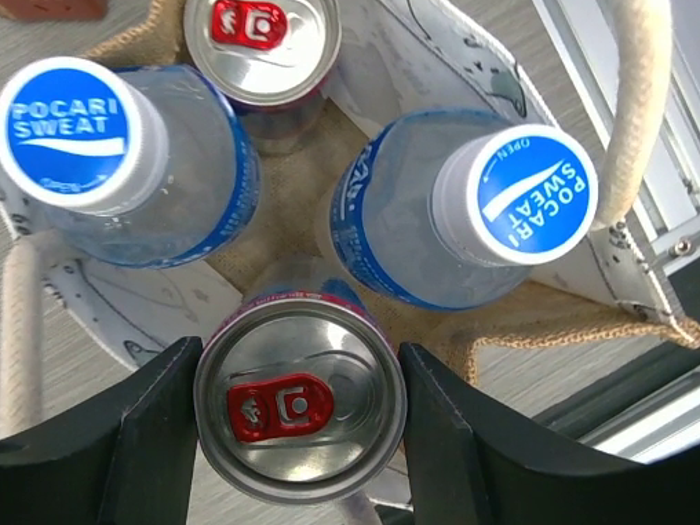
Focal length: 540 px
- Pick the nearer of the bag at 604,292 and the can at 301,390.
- The can is in front.
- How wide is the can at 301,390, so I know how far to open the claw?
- About 51 millimetres.
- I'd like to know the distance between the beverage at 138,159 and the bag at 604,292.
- I get 158 millimetres.
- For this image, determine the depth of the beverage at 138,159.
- I'd estimate 108 millimetres.
